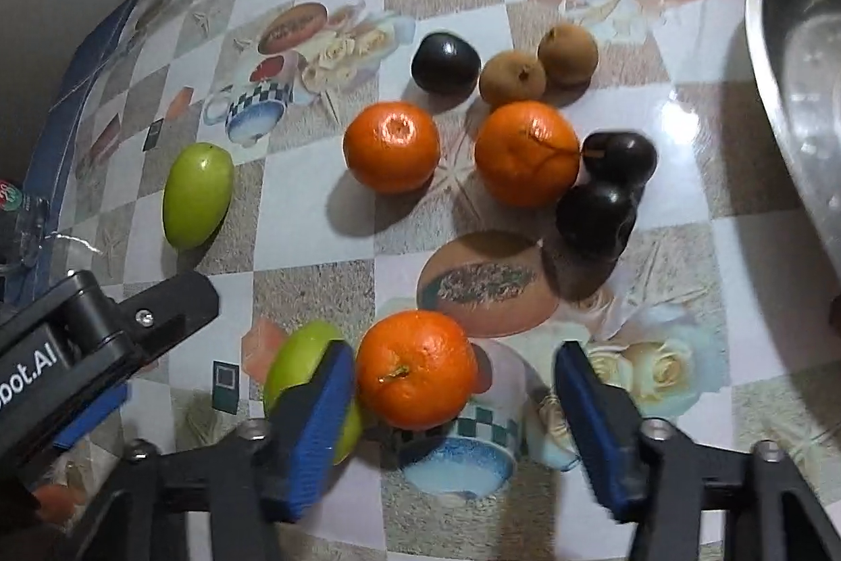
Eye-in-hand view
The orange at column 525, row 145 is the target. Which way does the green fruit at column 199, row 185 have to move in the image to reach it, right or left?
Options: left | right
=> right
Is the orange at column 525, row 145 wider than a width of 7 cm?
Options: No | Yes
=> No
